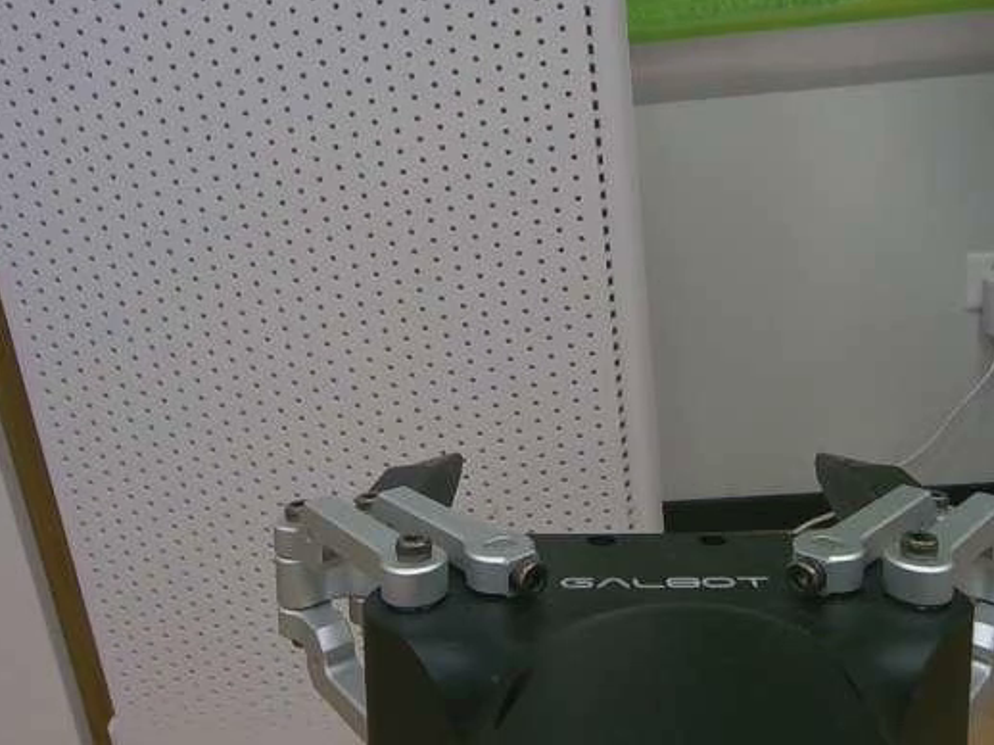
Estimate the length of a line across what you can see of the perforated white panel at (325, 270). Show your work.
True span: about 53.4 cm
Edges: (2, 294), (632, 249)
Span in pixels = sqrt((632 - 2)^2 + (294 - 249)^2) = 632 px
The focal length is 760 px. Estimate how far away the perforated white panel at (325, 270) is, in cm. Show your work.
Distance from the camera = focal length * true span / span in pixels = 760 * 53.4 / 632 = 64.2 cm
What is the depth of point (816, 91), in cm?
106.5
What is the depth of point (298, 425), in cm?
65.3
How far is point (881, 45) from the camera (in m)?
1.045
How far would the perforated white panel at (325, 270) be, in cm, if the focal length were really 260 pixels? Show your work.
Distance from the camera = focal length * true span / span in pixels = 260 * 53.4 / 632 = 22.0 cm
